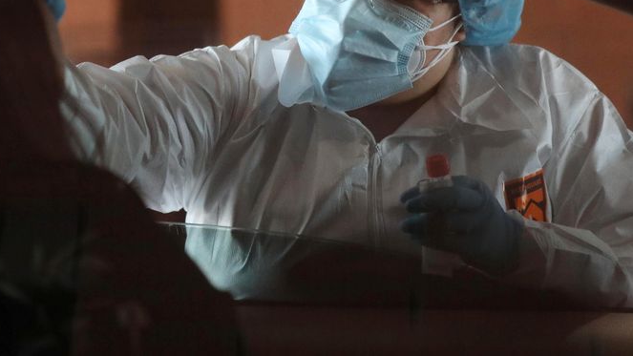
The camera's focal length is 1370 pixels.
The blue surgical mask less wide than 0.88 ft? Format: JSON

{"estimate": true}

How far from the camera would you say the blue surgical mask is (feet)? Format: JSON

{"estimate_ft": 5.1}

